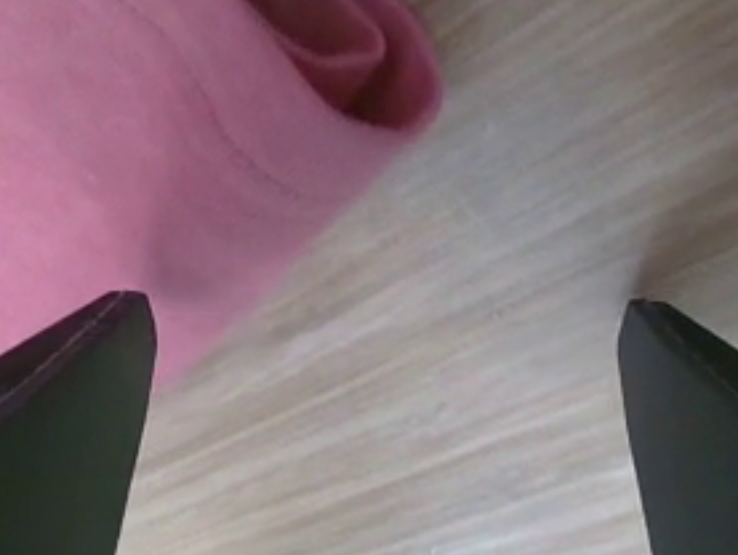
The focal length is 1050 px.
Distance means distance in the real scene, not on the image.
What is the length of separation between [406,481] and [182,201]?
0.067m

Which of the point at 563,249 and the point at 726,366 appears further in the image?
the point at 563,249

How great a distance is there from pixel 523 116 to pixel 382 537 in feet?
0.323

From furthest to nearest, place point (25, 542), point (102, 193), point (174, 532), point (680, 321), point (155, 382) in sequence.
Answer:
point (174, 532), point (155, 382), point (102, 193), point (680, 321), point (25, 542)

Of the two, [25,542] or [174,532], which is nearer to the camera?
[25,542]

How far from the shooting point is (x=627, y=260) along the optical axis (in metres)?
0.149

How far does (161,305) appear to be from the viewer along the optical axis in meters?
0.184

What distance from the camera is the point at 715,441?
0.107m

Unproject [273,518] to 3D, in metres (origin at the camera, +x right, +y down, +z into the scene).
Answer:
(-0.019, 0.048, 0.214)

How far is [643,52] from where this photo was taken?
13.0cm

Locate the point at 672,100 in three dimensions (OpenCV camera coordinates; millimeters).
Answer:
(39, -23, 133)

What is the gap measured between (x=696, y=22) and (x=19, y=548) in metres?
0.096

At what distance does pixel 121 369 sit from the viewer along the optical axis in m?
0.137

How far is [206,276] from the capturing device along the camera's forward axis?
17.7 cm

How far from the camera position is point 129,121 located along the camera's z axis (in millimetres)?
161

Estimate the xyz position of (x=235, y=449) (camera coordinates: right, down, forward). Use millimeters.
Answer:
(-25, 33, 204)

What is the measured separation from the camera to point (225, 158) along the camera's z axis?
0.158 meters

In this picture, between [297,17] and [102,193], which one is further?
[102,193]

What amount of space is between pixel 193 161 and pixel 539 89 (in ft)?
0.182

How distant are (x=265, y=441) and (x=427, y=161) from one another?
0.245 feet

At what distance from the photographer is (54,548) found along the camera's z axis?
11.3cm

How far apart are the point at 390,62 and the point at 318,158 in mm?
19

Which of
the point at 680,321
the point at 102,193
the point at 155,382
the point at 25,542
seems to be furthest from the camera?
the point at 155,382
